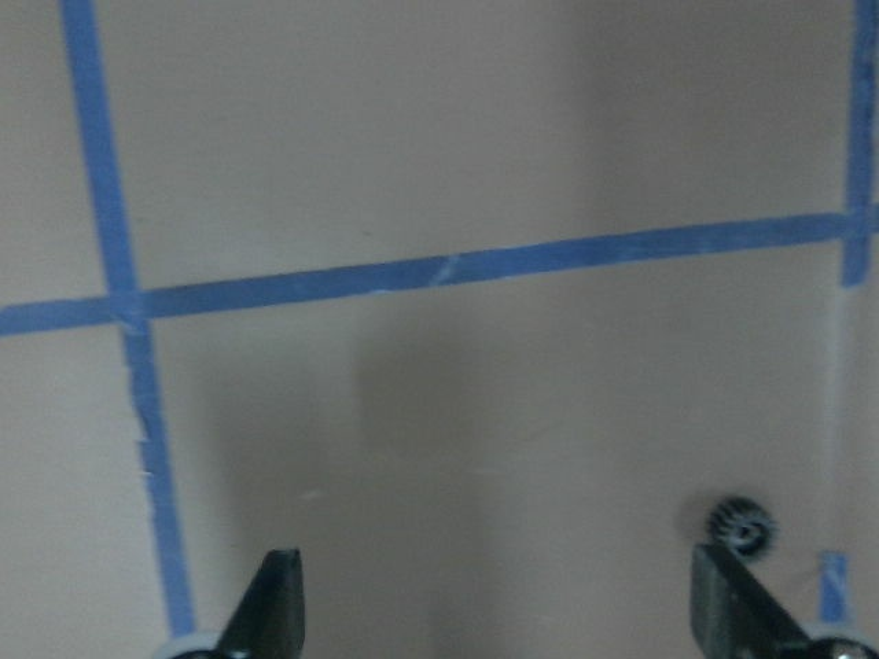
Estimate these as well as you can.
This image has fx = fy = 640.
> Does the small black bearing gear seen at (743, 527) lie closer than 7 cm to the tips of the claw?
No.
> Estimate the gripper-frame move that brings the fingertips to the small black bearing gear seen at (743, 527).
Right by 9.9 cm, down by 2.4 cm, forward by 7.5 cm.
